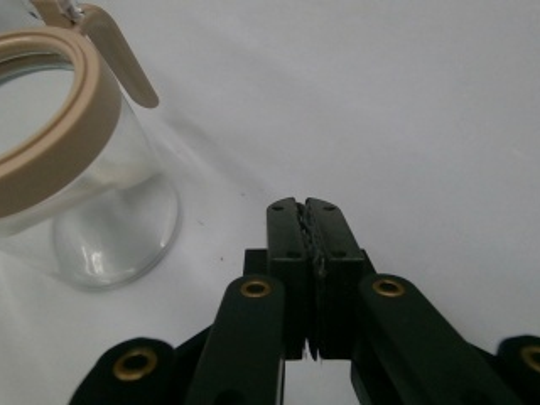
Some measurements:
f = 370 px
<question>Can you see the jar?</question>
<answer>Yep</answer>
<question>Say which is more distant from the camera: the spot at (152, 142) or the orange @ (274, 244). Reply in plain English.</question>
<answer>The camera can't see the orange from here.</answer>
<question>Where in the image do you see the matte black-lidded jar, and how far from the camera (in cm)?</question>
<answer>There isn't a matte black-lidded jar in this view.</answer>
